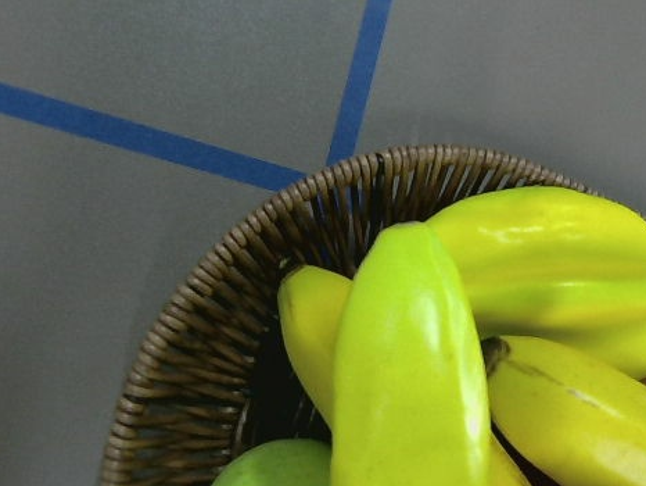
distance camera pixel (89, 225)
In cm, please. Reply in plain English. The camera is separated from pixel (89, 225) by 23.0 centimetres.
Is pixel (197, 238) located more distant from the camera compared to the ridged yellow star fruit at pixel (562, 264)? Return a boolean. True
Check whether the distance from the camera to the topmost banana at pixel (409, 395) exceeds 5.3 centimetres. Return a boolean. True
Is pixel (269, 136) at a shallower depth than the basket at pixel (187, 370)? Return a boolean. False
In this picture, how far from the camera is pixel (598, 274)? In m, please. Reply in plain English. The distance between the lens and pixel (598, 274) is 0.197 metres.
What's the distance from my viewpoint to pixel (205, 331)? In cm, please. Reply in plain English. Pixel (205, 331) sits 21.0 centimetres from the camera.
